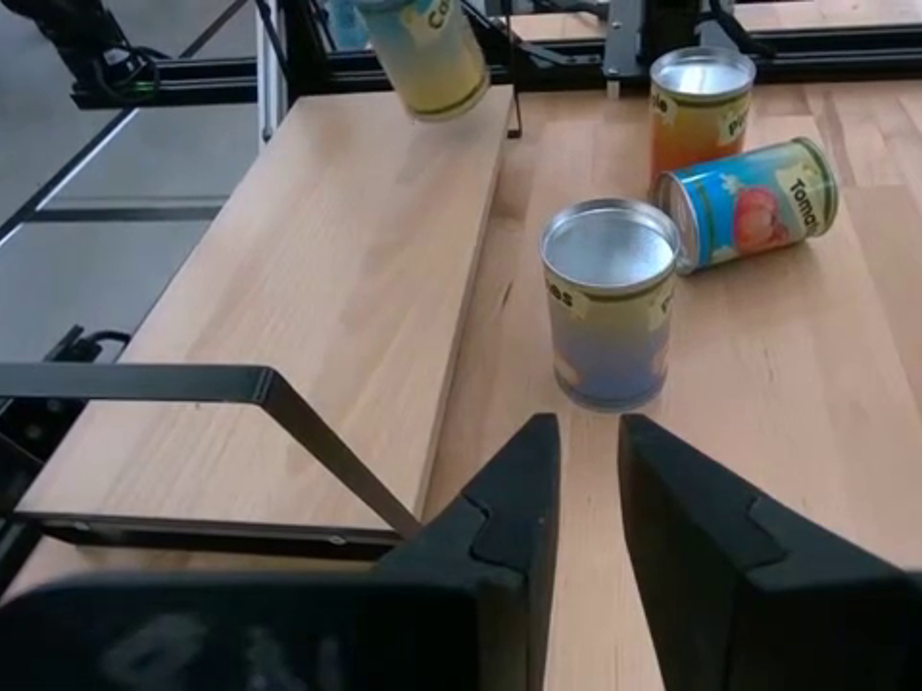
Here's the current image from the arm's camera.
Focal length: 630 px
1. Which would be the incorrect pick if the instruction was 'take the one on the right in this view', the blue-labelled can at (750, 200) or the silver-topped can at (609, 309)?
The silver-topped can
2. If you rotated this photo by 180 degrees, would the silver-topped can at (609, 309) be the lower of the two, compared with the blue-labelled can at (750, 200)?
No
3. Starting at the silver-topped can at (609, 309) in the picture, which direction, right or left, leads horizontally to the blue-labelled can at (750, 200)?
Right
